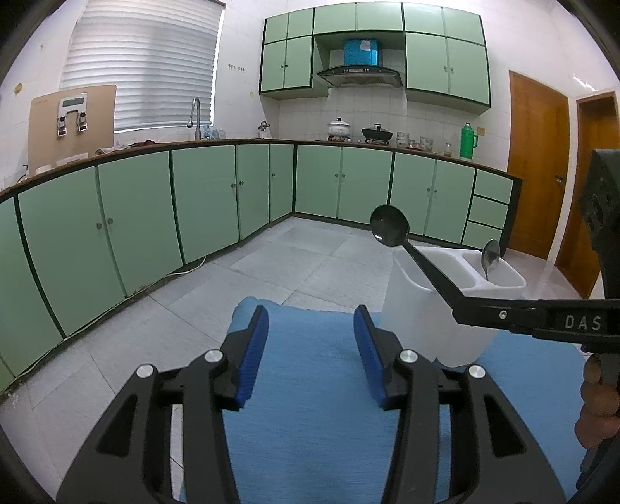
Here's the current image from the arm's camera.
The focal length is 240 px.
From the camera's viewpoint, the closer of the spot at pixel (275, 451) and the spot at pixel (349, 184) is the spot at pixel (275, 451).
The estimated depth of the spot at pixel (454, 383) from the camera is 0.2 feet.
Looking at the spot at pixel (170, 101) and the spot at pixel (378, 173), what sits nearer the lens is the spot at pixel (170, 101).
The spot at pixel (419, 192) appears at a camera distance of 6.0 feet.
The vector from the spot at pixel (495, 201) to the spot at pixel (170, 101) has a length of 8.9 feet.
